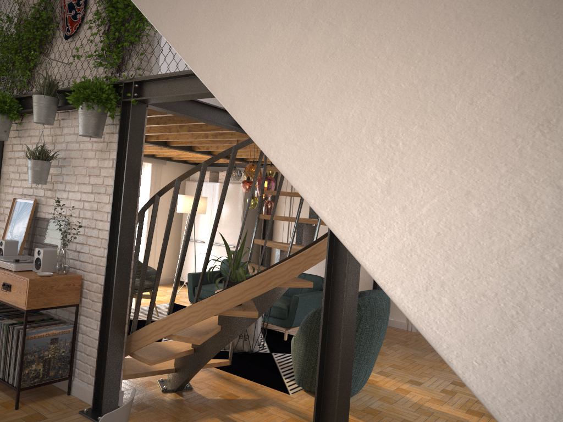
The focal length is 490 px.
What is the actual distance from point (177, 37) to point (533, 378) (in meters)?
0.57

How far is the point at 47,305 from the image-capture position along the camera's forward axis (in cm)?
373

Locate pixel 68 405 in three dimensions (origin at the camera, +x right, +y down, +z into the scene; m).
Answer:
(-1.63, 1.65, 3.72)

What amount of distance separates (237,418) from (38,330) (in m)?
1.66

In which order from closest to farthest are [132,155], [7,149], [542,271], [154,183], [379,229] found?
[542,271]
[379,229]
[132,155]
[7,149]
[154,183]

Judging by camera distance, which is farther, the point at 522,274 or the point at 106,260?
the point at 106,260

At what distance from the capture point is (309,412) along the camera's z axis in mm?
3968

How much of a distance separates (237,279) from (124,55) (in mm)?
1997

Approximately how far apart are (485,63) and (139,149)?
11.6 feet

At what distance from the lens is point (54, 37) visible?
4473 mm

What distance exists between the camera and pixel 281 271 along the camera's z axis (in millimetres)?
3495

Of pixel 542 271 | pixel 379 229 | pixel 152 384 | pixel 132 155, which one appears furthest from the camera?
pixel 152 384

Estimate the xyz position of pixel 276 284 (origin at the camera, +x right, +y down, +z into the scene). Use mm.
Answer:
(-37, 677, 3484)

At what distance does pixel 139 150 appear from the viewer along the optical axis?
371 centimetres

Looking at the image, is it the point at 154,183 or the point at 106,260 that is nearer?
the point at 106,260

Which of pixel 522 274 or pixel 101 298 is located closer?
pixel 522 274

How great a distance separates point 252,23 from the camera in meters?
0.59

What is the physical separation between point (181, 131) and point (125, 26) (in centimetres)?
174

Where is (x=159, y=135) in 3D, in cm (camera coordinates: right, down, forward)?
(-159, -71, 631)

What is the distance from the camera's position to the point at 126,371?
3.99 metres

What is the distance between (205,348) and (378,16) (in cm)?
384

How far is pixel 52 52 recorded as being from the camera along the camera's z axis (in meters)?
4.57

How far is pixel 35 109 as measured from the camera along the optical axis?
414 cm
